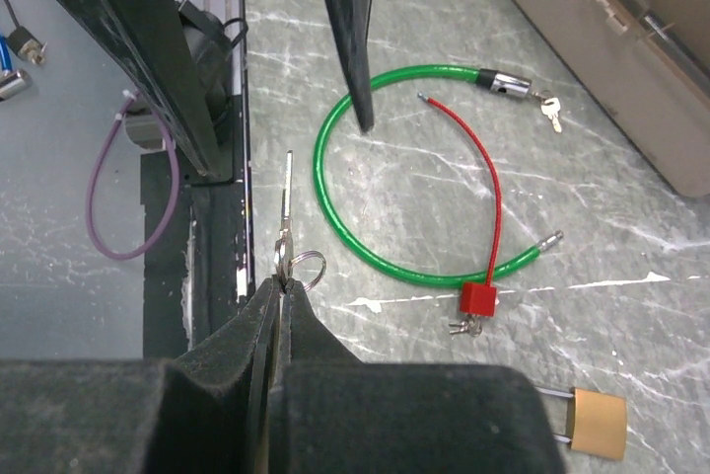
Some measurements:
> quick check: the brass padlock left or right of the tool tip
Right
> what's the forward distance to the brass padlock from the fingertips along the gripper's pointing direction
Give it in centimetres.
4.2cm
